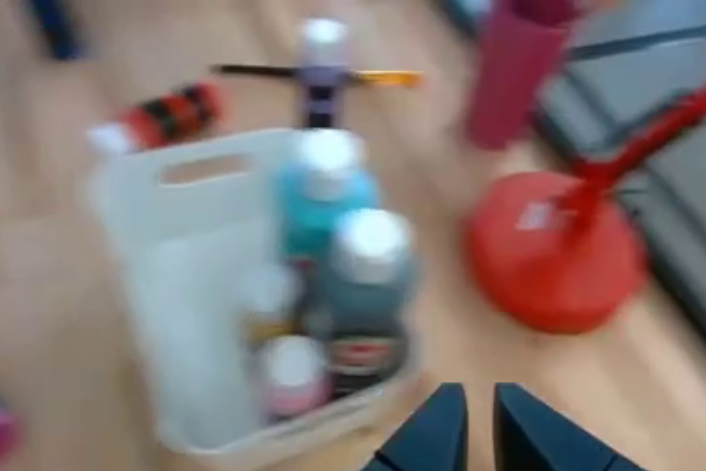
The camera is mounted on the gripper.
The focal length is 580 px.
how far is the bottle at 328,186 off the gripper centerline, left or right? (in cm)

Left 6.1cm.

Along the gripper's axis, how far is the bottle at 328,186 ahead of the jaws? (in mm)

172mm.

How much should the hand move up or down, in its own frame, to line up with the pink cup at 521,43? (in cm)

Up 9.4cm.

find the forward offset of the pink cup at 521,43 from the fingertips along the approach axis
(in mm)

386mm.

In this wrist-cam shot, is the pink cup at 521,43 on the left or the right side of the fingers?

Right.

